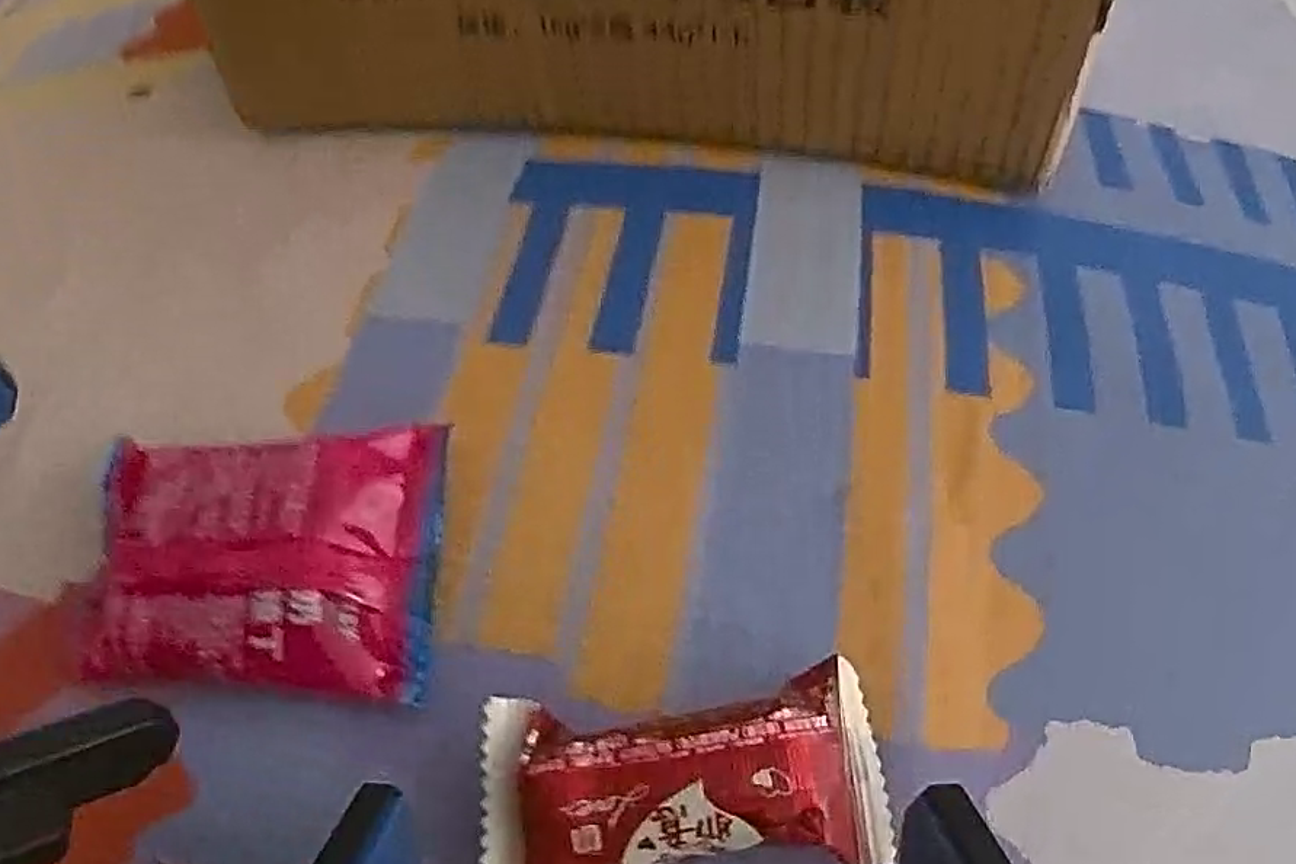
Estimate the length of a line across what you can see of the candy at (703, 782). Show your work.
Physical size ≈ 6.1 cm
Edge pixels: (484, 809), (877, 761)
Size in the image = sqrt((877 - 484)^2 + (809 - 761)^2) = 396 px
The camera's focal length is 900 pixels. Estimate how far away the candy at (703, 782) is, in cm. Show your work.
Depth = focal length * physical size / size in the image = 900 * 6.1 / 396 = 13.9 cm
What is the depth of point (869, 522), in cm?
16.5
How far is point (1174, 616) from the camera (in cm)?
15.2
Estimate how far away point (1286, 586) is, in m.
0.153
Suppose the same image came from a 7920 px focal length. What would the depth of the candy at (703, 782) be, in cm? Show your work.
Depth = focal length * physical size / size in the image = 7920 * 6.1 / 396 = 122.0 cm
